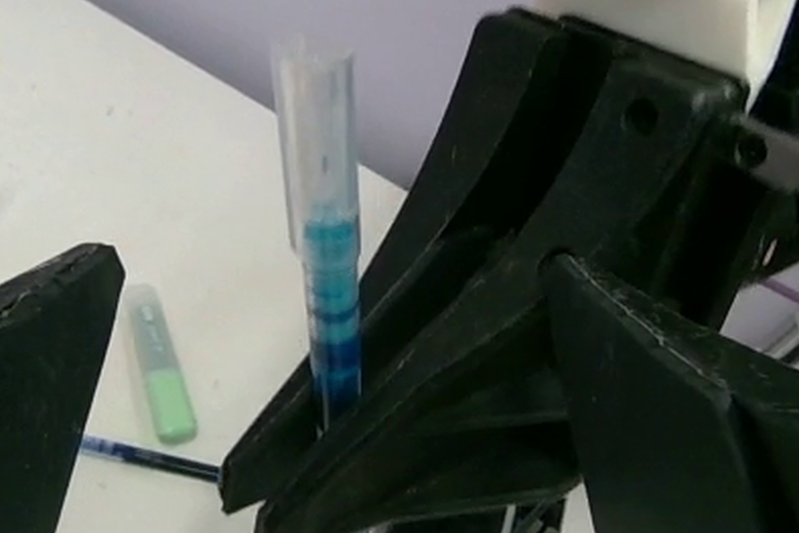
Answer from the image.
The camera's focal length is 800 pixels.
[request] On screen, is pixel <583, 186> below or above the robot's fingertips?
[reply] Above.
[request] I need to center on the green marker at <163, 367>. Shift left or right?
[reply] Left.
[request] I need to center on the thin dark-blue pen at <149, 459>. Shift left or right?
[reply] Left.
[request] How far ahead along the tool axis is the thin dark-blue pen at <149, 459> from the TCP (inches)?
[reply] About 3.4 inches.
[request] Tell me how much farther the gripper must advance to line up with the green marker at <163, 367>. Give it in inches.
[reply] About 5.8 inches.
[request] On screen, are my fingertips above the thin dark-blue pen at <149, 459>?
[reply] Yes.
